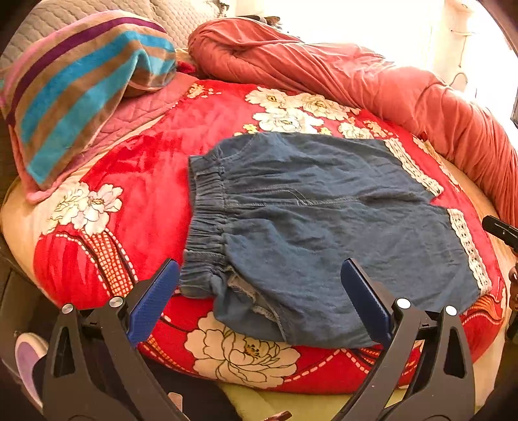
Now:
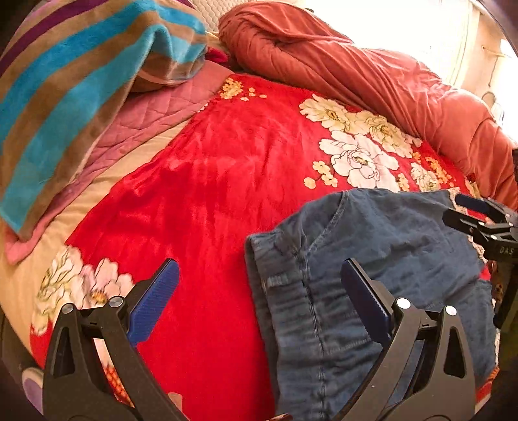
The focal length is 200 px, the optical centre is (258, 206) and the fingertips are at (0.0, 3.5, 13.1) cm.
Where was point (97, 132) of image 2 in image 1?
[104, 118]
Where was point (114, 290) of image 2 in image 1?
[108, 196]
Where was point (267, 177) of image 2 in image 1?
[209, 134]
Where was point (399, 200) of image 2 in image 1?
[309, 137]
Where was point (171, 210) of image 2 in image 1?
[149, 157]
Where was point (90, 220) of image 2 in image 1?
[97, 166]
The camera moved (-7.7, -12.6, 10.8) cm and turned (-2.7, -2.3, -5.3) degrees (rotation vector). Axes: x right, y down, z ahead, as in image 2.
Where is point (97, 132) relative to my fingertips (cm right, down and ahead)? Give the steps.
Match in image 1: (104, 118)
Lens distortion: too large to triangulate
Depth ≈ 19.1 cm
Right of the camera ≈ -21.8 cm
Down from the camera ≈ -10.0 cm
From the fingertips = (right, down, depth) − fingertips = (-21.8, -10.0, 19.1) − (0.0, 3.5, 13.1) = (-21.8, -13.5, 6.0) cm
If I closed now, would that point be between the fingertips? no
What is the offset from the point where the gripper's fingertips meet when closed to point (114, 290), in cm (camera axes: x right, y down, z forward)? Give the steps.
Match in image 1: (108, 196)
Lens distortion: too large to triangulate
Depth ≈ 13.7 cm
Right of the camera ≈ -13.4 cm
Down from the camera ≈ 7.7 cm
From the fingertips = (right, down, depth) − fingertips = (-13.4, 7.7, 13.7) − (0.0, 3.5, 13.1) = (-13.4, 4.2, 0.6) cm
If I closed now, would that point be between the fingertips? no
